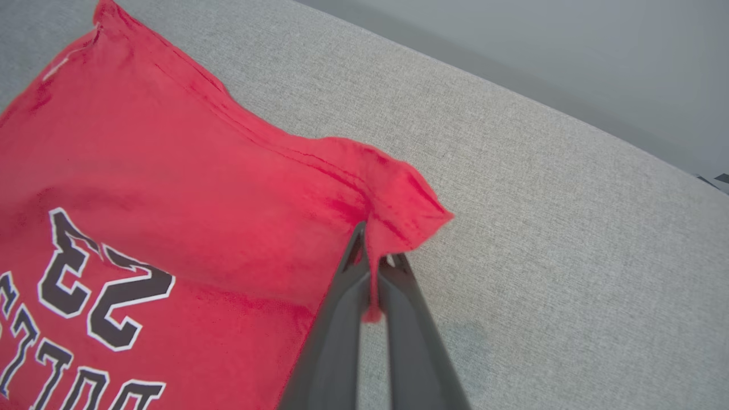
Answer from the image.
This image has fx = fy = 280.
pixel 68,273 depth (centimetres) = 18.2
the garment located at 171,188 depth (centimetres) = 18.8
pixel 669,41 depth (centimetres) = 27.0
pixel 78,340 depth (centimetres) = 17.5
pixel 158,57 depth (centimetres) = 21.6
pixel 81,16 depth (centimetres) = 23.2
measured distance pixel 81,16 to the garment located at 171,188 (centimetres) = 20.0
